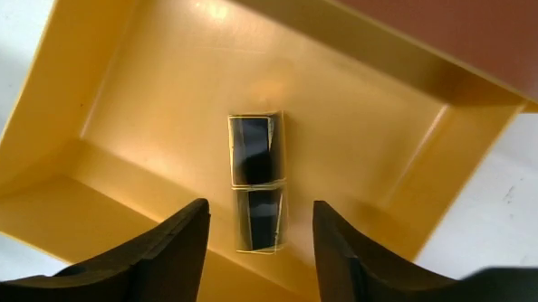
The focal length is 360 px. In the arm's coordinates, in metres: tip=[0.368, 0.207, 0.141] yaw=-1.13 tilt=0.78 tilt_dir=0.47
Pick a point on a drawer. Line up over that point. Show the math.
Drawer: at (168, 42)
Where the gripper would land: (264, 194)
Gap right in the image ≈ -0.053 m
Gap up in the image ≈ 0.080 m
Image right, in the arm's axes = (cos(yaw), sin(yaw)) = (cos(-1.13), sin(-1.13)) = (0.427, -0.904)
Image up, in the arm's axes = (-sin(yaw), cos(yaw)) = (0.904, 0.427)
Move = gap right × image right + gap up × image up = -0.053 × (0.427, -0.904) + 0.080 × (0.904, 0.427) = (0.050, 0.082) m
Goal = tip + move = (0.368, 0.207) + (0.050, 0.082) = (0.418, 0.289) m
Distance to move = √(0.050² + 0.082²) = 0.096 m
Lined up before moving (within 0.02 m)? 0.096 ≥ 0.02, so no
